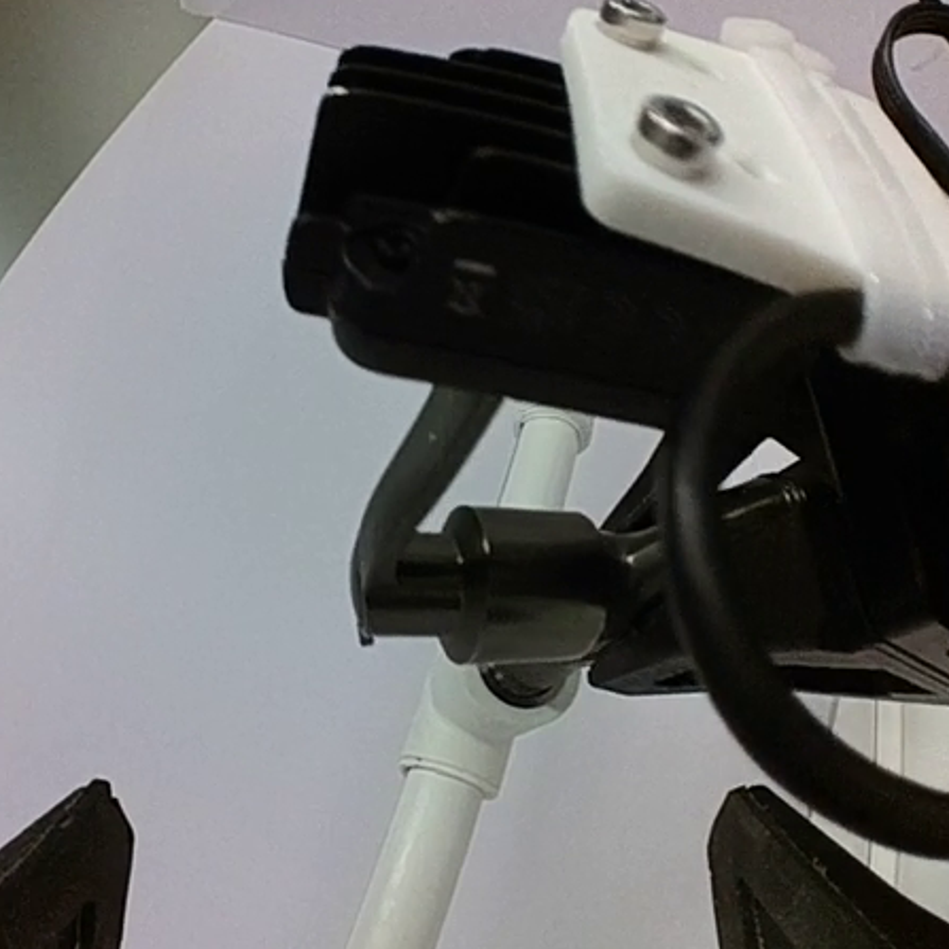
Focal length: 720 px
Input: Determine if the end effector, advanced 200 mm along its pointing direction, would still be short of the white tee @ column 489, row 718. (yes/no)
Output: no
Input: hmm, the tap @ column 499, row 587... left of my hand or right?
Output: right
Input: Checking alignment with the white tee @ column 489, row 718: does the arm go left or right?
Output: right
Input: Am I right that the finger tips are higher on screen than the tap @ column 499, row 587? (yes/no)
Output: no
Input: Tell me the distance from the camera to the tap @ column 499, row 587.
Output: 122 mm
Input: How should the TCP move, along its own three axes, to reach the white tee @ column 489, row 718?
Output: 18 mm right; 63 mm down; 88 mm forward
